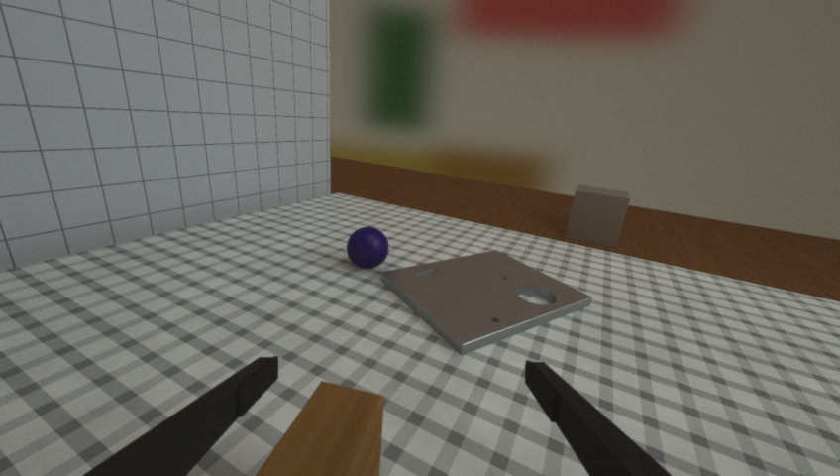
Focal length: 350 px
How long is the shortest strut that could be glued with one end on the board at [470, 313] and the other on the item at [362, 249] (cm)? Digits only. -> 1.9
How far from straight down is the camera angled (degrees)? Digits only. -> 70
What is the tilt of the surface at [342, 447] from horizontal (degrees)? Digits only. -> 0
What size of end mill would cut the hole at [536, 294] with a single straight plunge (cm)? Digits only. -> 4.6
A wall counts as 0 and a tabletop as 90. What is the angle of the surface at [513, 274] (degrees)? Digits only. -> 90
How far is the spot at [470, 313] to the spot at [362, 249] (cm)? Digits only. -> 16.3
